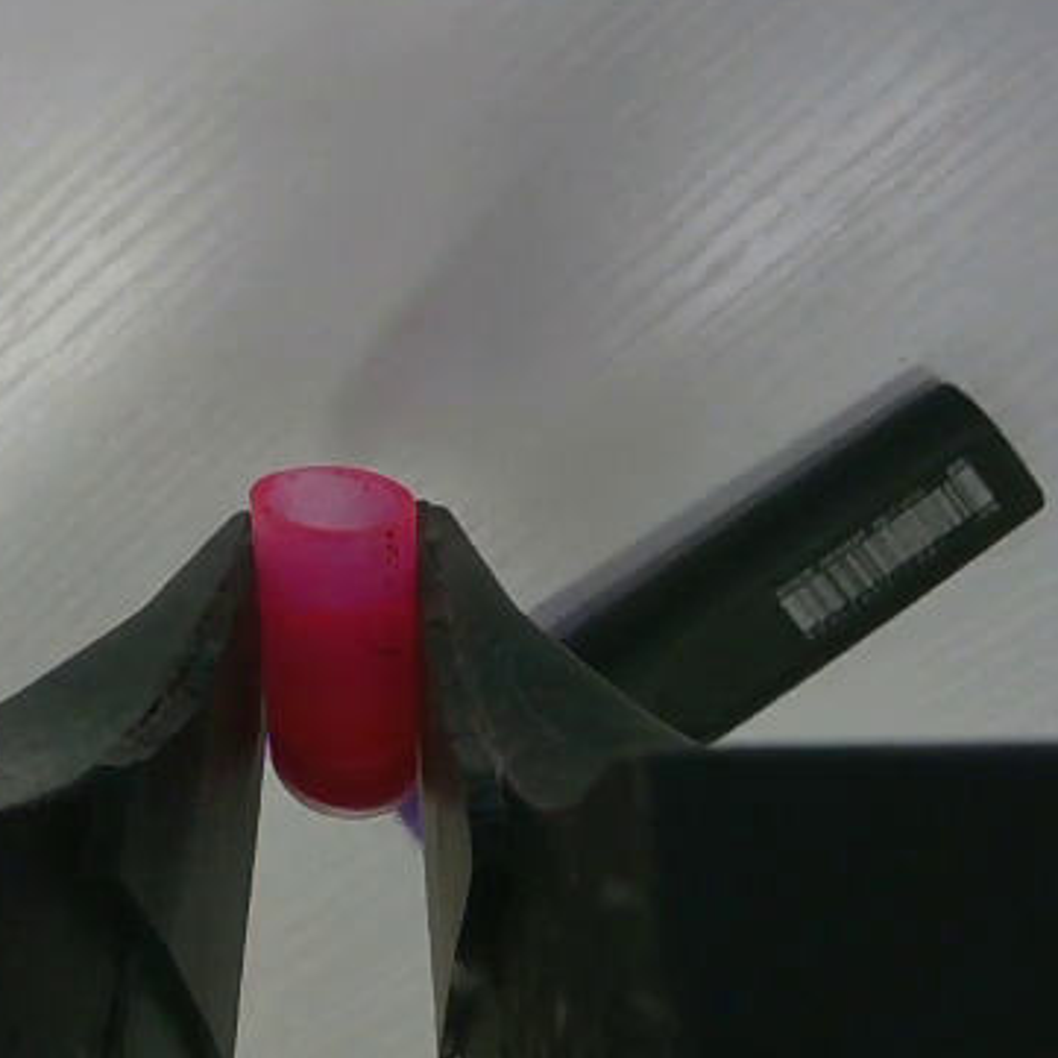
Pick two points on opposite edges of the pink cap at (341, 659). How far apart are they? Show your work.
Real size ≈ 3.8 cm
Opposite edges: (332, 466), (349, 814)
Size in the image = √((349 − 332)² + (814 − 466)²) = 348 px
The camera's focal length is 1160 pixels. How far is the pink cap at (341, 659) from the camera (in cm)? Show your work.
Distance = focal length × real size / size in the image = 1160 × 3.8 / 348 = 12.7 cm
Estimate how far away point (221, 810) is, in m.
0.11
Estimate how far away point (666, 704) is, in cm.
17.0
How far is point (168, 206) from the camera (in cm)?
16.5
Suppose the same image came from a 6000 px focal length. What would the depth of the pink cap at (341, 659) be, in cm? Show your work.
Distance = focal length × real size / size in the image = 6000 × 3.8 / 348 = 65.5 cm
